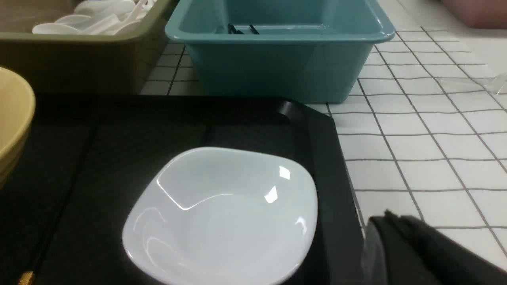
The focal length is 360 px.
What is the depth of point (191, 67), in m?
0.507
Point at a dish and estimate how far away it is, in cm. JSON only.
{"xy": [222, 213], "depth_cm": 29.0}
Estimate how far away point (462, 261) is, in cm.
8.7
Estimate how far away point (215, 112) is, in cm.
41.3
